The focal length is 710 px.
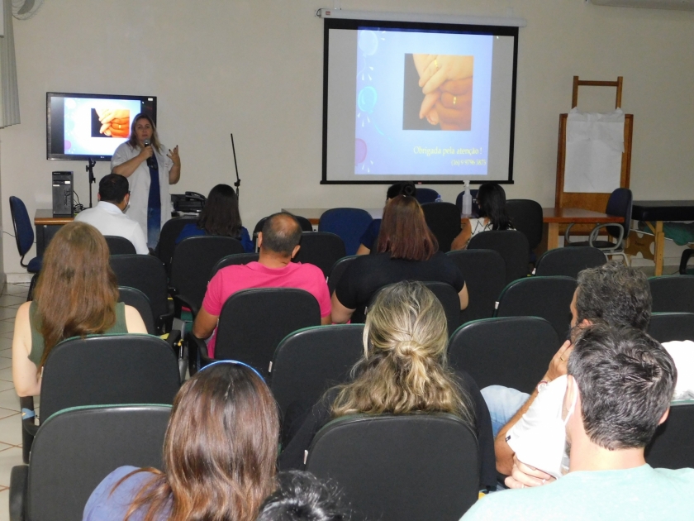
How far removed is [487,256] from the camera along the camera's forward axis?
404cm

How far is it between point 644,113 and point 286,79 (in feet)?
14.3

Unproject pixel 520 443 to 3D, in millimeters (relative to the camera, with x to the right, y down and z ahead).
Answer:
(424, 448, 1735)

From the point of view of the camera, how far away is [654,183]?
8.70 metres

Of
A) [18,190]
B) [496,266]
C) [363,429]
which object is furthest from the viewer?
[18,190]

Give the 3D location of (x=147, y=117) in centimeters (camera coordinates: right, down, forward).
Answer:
(-174, -124, 616)

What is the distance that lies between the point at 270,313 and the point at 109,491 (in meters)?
1.66

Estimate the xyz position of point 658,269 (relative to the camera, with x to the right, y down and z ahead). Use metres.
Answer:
(3.27, 0.09, 7.44)

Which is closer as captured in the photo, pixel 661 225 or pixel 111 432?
pixel 111 432

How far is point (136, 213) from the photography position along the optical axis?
6066 millimetres

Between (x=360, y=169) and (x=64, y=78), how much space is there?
3.17m

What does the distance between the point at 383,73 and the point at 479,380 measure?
18.8 ft

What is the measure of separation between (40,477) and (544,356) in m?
1.75

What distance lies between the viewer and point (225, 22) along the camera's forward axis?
23.9 feet

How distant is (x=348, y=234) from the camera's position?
592 centimetres

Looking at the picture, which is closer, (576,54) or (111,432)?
(111,432)

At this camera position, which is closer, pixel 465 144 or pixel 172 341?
pixel 172 341

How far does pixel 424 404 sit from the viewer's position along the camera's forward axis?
1767mm

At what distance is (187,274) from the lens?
166 inches

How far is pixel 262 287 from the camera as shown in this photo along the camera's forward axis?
3.05m

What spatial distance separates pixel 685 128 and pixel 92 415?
8757 millimetres

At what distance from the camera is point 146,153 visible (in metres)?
5.99

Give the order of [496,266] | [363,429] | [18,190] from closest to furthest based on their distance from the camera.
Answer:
[363,429] < [496,266] < [18,190]
